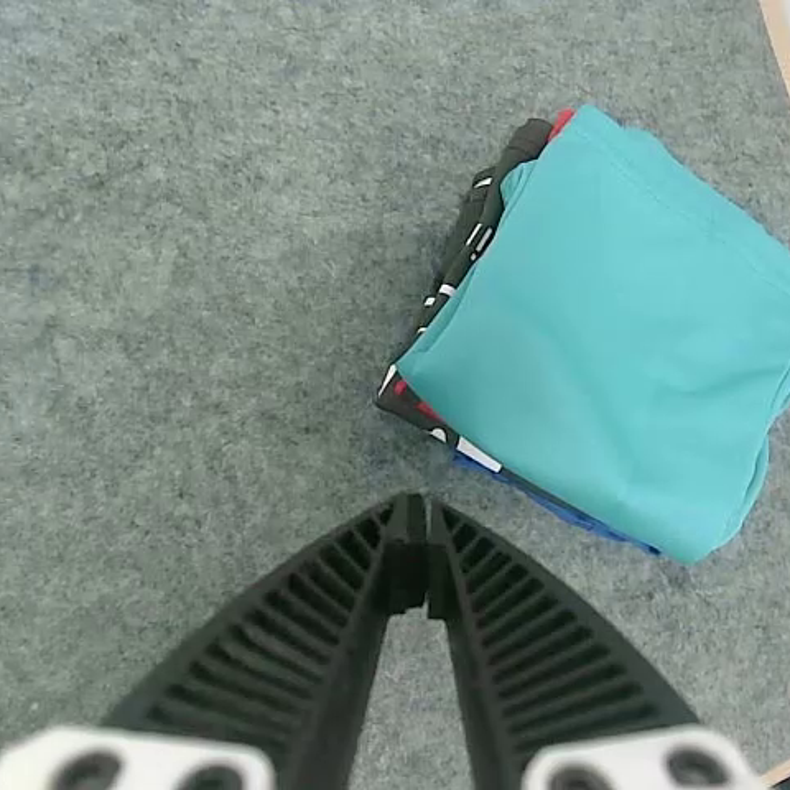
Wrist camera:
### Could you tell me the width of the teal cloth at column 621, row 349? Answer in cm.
14 centimetres

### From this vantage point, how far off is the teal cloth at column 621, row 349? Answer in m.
0.30 metres

